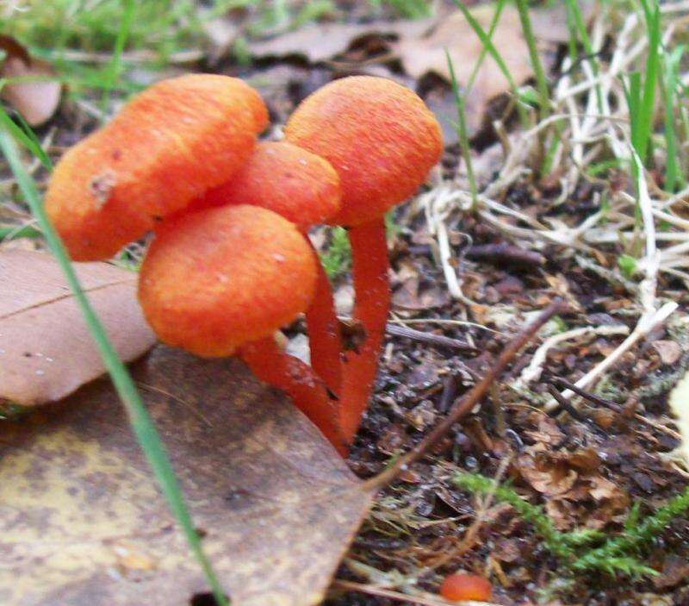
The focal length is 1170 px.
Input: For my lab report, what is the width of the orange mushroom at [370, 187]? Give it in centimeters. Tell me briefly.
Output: Approximately 1.5 centimetres.
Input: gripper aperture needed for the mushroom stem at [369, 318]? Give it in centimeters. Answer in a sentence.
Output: It's about 0.3 centimetres across.
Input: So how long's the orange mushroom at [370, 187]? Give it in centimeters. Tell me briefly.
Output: Maybe 3.9 centimetres.
